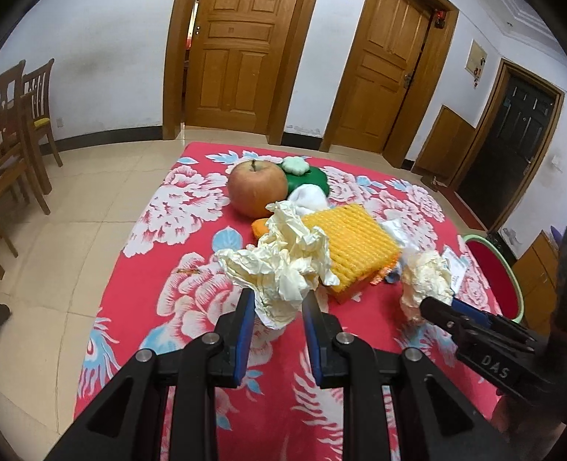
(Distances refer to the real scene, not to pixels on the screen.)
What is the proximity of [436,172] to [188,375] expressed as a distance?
117.75 inches

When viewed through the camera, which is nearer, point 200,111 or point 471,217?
point 200,111

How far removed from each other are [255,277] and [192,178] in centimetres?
23.8

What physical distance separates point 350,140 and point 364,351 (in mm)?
2399

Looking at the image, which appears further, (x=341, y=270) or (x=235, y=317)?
(x=341, y=270)

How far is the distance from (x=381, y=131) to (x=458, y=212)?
3.971 feet

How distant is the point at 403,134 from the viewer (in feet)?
6.517

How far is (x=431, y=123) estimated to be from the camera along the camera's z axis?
1800 millimetres

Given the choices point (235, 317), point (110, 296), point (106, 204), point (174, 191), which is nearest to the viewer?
point (235, 317)

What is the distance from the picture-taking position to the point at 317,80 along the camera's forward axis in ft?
4.781

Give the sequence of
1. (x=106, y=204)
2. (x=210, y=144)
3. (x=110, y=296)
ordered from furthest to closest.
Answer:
(x=106, y=204)
(x=210, y=144)
(x=110, y=296)

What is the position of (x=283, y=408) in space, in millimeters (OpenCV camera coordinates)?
(1, 128, 126)

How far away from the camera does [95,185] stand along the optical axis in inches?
40.68

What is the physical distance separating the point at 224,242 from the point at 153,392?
0.621 feet

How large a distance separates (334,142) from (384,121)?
2.084 feet

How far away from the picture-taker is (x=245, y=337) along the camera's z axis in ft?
0.264

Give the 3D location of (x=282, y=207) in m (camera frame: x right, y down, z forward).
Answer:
(0.000, -0.014, 0.136)

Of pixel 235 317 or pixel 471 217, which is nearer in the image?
pixel 235 317

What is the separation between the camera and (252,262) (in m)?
0.124

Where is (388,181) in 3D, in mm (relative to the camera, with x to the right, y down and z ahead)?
(228, -108, 448)

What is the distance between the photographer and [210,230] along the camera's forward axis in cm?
24.0

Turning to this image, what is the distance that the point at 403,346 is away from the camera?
0.180m

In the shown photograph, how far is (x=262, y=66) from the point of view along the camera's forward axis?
148.8cm
